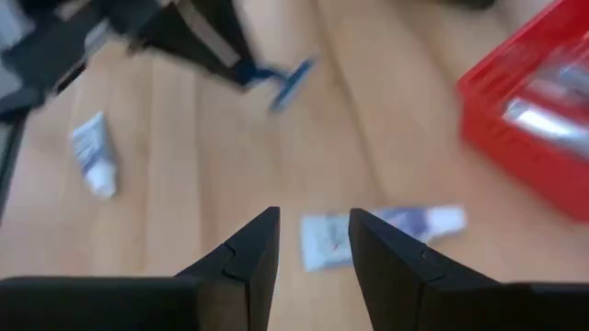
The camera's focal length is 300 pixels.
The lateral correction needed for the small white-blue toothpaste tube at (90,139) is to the left.
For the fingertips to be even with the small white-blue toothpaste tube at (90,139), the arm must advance 0.166 m.
